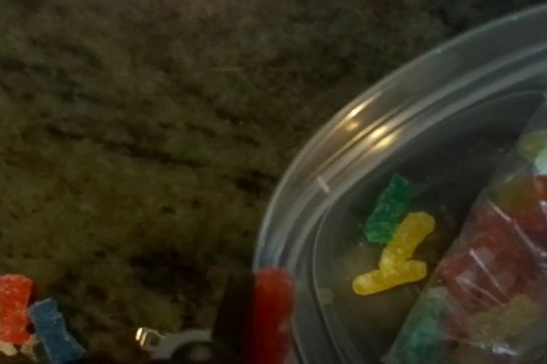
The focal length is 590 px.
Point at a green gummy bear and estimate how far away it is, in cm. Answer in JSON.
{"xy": [389, 208], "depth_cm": 22.9}
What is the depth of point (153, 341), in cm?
23.0
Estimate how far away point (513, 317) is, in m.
0.21
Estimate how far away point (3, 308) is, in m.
0.24
